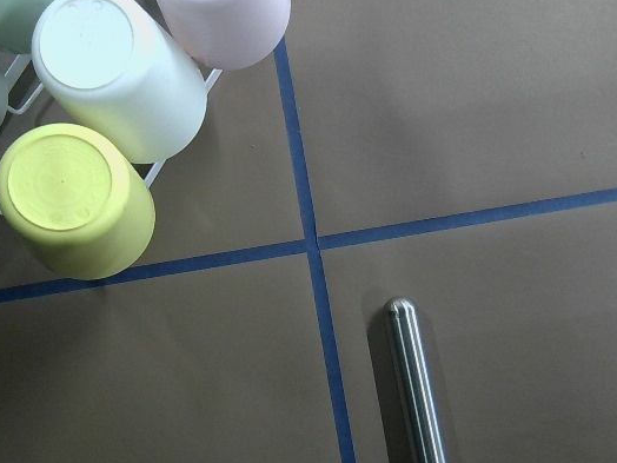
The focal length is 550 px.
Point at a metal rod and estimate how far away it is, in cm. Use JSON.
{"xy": [411, 365], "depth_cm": 37.3}
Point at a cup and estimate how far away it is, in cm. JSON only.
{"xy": [225, 4], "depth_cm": 26.2}
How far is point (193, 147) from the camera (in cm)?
40.1
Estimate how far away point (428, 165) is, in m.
0.399
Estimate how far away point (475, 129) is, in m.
0.400
